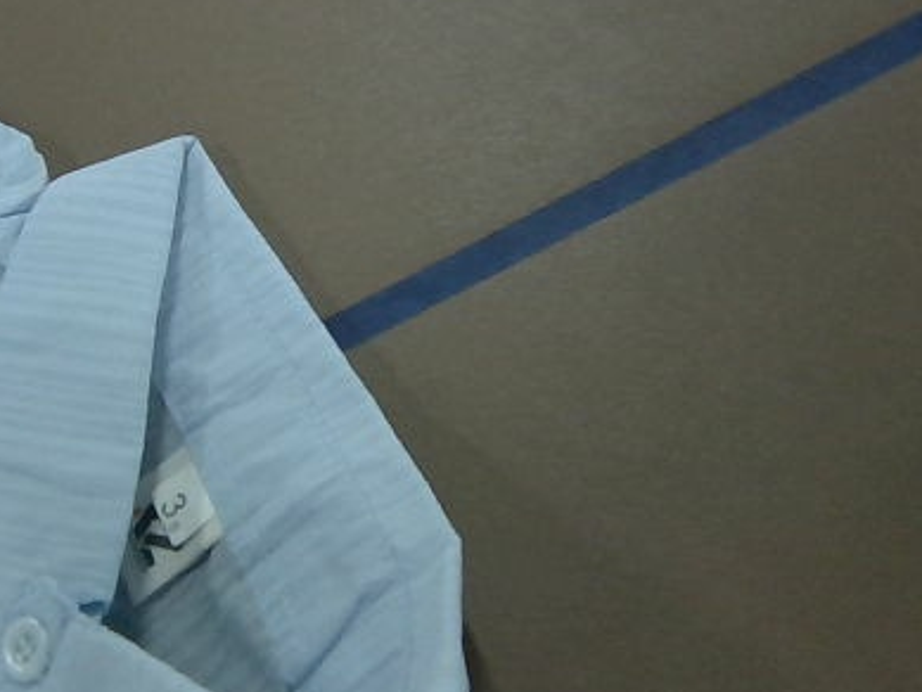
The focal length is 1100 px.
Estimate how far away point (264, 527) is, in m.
0.23
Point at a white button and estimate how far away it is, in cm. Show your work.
Position in the image: (24, 643)
Endpoints: (26, 617), (26, 681)
Size in the image = 681 - 617 = 64 px
Physical size ≈ 1.2 cm
Depth = focal length · physical size / size in the image = 1100 · 1.2 / 64 = 20.6 cm
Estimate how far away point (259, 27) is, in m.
0.31
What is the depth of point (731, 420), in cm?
22.2
